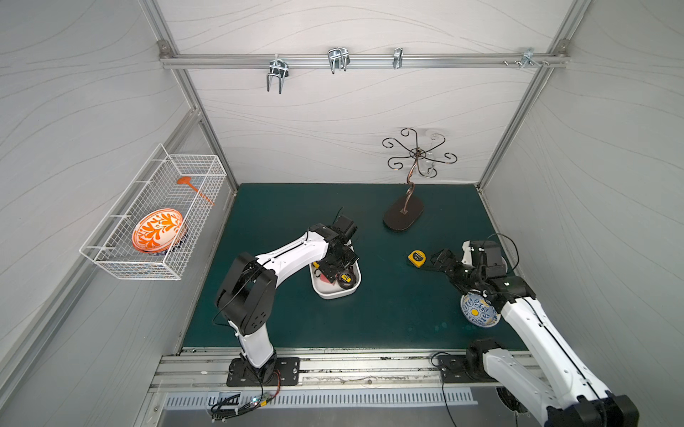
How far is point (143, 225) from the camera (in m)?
0.627
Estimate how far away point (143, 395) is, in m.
0.705
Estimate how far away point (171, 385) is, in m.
0.726
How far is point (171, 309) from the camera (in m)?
0.812
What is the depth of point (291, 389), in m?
0.723
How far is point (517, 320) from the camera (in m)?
0.515
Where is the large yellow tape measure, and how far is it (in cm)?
(416, 257), 96.9 cm
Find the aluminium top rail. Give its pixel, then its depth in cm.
(271, 63), 79.7 cm
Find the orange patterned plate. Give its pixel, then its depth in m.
(159, 228), 0.650 m
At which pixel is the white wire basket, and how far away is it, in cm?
(150, 231), 64.0 cm
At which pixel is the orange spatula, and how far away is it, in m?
(182, 179), 0.798 m
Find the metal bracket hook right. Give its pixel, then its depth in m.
(528, 57), 0.783 m
